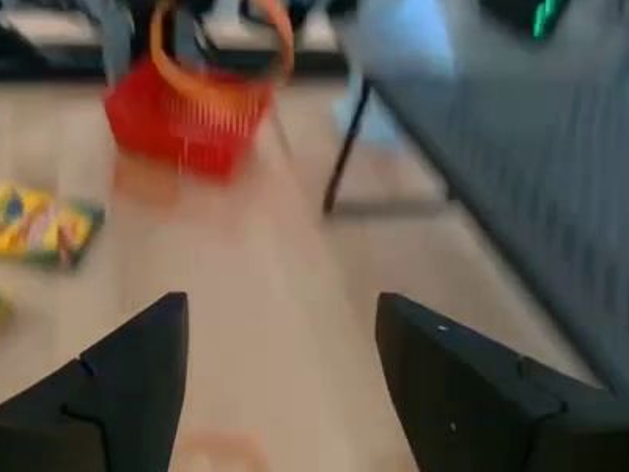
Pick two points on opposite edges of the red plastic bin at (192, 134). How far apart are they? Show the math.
Real size ~ 15.4 cm
Edge pixels: (106, 98), (254, 136)
Apparent size = sqrt((254 - 106)**2 + (136 - 98)**2) = 153 px
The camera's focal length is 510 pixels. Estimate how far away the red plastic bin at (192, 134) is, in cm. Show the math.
Depth = focal length * real size / apparent size = 510 * 15.4 / 153 = 51.3 cm
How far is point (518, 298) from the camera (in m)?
0.46
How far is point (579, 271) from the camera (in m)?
0.27
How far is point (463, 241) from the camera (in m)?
0.51
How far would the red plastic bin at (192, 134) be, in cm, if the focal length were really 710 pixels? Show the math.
Depth = focal length * real size / apparent size = 710 * 15.4 / 153 = 71.5 cm
